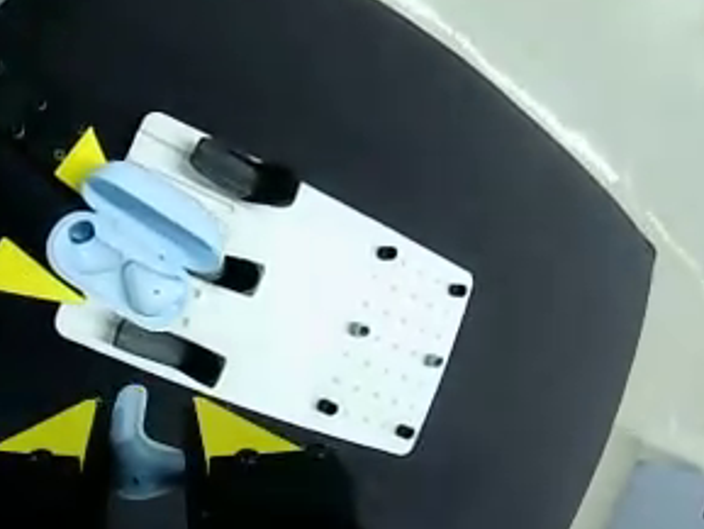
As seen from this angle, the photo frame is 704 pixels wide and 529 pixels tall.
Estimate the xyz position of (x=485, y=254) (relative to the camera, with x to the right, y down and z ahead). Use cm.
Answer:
(12.4, -0.7, 46.1)

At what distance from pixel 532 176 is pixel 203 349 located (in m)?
0.367

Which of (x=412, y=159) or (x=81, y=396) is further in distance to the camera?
(x=412, y=159)

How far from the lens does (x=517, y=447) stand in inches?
19.72

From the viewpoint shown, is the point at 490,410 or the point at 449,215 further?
the point at 490,410

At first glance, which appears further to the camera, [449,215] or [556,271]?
[556,271]

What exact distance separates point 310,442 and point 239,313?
0.379ft

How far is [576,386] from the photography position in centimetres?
55.4

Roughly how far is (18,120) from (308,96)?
0.258 meters

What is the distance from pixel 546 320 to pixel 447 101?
0.242 meters

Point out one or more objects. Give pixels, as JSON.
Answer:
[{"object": "pale-blue earbud", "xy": [137, 447]}]

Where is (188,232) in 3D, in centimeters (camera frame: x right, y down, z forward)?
(-4.7, -0.9, 14.5)

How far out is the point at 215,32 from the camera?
13.06 inches

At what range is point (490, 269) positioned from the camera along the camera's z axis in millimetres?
464

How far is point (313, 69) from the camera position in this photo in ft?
1.219

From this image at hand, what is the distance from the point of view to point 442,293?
0.426 meters

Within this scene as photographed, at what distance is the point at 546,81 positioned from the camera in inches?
20.94

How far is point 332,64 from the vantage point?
1.249 feet
